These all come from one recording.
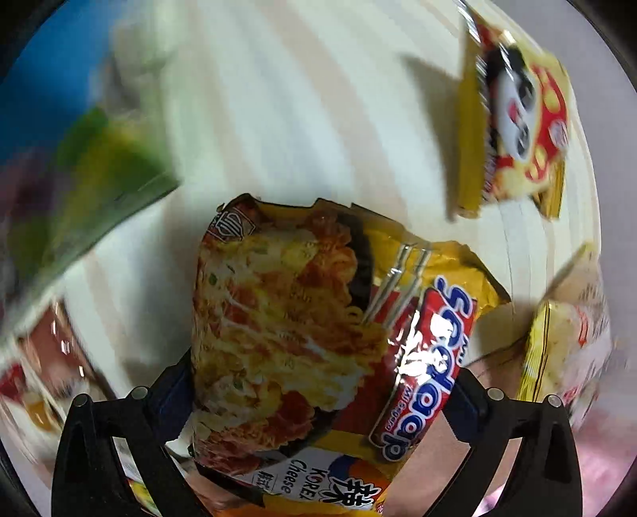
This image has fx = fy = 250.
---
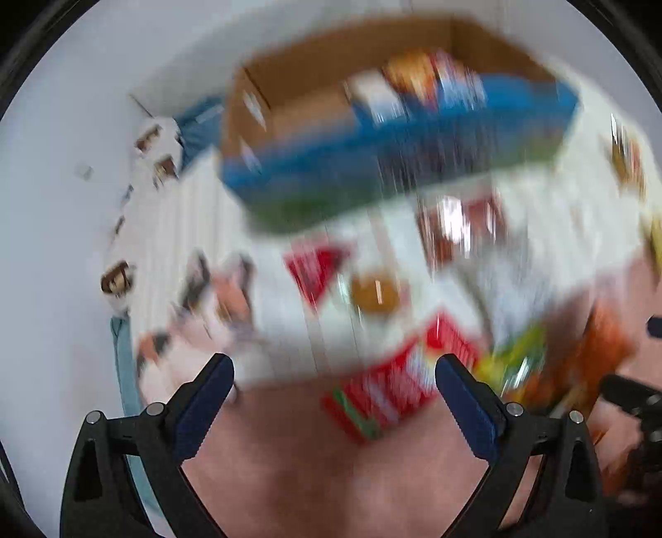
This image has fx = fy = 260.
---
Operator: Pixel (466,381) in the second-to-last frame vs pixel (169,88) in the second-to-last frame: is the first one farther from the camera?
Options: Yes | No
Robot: No
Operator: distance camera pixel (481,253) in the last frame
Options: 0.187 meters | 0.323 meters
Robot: 0.187 meters
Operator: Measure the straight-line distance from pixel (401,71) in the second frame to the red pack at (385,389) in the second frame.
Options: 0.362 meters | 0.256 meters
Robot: 0.362 meters
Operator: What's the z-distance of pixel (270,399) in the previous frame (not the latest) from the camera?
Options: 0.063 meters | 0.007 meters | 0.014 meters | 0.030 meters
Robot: 0.063 meters
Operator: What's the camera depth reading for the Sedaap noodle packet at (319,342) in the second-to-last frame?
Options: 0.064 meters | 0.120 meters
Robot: 0.064 meters
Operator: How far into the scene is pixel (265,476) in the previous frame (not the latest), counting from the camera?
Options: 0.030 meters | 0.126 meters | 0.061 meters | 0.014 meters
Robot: 0.061 meters
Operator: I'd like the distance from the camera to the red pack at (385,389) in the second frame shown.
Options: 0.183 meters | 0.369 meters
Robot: 0.183 meters
